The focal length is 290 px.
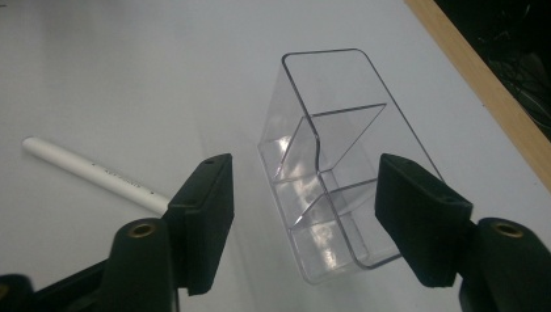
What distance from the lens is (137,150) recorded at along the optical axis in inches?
9.06

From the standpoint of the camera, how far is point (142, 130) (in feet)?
0.786

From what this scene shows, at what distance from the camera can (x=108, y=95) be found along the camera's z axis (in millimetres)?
248

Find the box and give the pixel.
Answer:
[339,161]

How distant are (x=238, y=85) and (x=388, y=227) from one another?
0.747 feet

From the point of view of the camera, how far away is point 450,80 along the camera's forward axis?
370 millimetres

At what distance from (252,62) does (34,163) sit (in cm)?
21.1

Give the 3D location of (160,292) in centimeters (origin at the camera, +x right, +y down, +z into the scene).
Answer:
(-2.0, 2.4, 4.9)

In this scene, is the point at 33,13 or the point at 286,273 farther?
the point at 33,13

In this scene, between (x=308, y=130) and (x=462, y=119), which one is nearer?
(x=308, y=130)

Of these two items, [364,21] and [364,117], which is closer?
[364,117]

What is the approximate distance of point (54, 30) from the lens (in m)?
0.266

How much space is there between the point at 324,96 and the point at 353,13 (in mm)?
253

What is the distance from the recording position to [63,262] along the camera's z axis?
18.2cm

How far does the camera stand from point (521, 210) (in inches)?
11.50

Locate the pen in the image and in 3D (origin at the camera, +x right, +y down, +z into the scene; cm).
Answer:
[96, 172], at (-12.8, 1.2, 20.3)

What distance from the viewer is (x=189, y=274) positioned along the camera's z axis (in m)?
0.070

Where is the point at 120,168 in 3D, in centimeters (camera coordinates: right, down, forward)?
(-12.1, 1.0, 22.0)

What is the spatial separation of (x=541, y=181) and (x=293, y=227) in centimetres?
30.0
